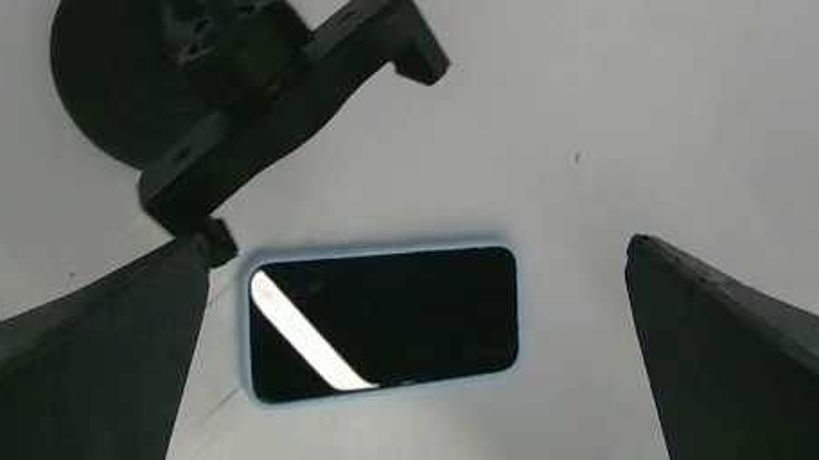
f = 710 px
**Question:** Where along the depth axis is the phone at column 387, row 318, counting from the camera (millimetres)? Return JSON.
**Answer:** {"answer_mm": 367}

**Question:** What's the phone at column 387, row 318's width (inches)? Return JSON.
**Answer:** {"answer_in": 2.8}

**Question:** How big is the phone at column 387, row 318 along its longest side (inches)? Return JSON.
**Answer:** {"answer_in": 5.8}

